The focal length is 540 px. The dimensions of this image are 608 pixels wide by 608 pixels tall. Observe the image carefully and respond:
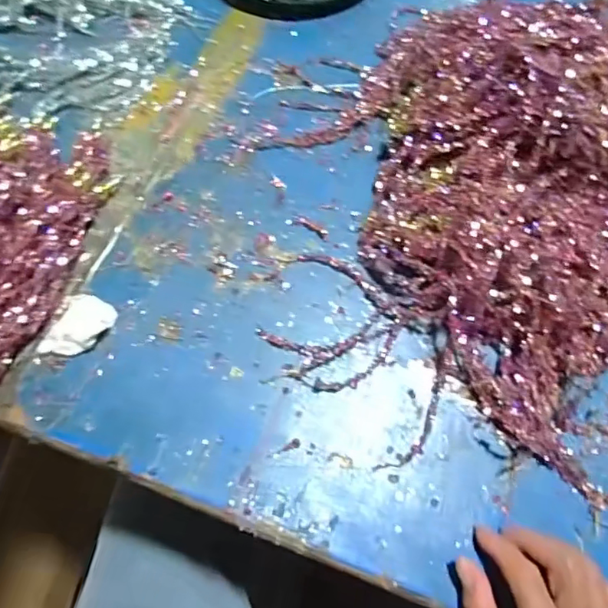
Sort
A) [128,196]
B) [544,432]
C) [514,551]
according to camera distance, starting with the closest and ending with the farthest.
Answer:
[514,551]
[544,432]
[128,196]

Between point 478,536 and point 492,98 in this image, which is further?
point 492,98

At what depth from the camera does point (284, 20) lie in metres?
0.570

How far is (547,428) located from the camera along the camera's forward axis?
1.295 feet

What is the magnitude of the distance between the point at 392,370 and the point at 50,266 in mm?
277

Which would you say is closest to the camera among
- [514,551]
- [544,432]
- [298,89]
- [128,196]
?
[514,551]

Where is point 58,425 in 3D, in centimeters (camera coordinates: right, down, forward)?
(-17.7, 8.8, 40.1)

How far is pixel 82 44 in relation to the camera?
546 mm

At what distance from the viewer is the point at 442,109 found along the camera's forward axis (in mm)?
434

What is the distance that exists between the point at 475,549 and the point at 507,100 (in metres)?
0.335

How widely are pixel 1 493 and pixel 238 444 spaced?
1.867 feet

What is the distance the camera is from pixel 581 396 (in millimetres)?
410

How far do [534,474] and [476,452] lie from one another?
1.70 inches

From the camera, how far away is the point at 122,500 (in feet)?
1.927

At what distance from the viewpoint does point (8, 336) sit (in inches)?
15.98

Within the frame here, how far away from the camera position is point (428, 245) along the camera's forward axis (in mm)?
417

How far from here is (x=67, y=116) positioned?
0.509 m

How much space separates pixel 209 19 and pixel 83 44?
0.435 feet

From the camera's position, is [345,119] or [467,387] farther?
[345,119]

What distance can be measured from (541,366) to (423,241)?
13.1 cm

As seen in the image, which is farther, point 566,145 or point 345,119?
point 345,119

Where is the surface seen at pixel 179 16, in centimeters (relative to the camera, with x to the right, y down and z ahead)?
(-13.3, -30.7, 56.0)

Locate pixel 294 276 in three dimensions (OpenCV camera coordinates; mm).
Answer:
(-8, -24, 453)
